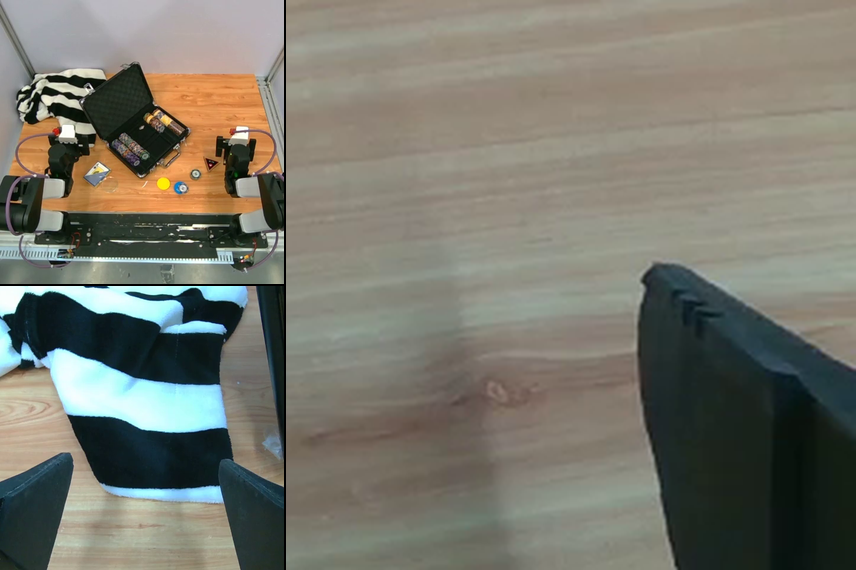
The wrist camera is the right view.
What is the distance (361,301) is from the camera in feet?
0.675

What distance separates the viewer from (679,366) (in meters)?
0.137

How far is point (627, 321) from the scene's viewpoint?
0.223m

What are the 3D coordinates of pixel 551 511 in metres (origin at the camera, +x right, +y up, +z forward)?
(-0.004, -0.036, 0.207)

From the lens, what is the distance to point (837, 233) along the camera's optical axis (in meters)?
0.245

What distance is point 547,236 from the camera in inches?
8.76

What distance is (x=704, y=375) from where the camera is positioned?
0.128 metres

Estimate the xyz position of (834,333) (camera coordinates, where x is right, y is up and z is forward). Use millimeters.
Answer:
(46, -8, 237)

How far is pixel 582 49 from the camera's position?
0.781ft

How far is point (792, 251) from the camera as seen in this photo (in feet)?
0.787

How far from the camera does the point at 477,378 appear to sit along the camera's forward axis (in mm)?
209

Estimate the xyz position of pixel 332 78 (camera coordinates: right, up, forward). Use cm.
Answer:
(-4.3, 3.8, 21.7)
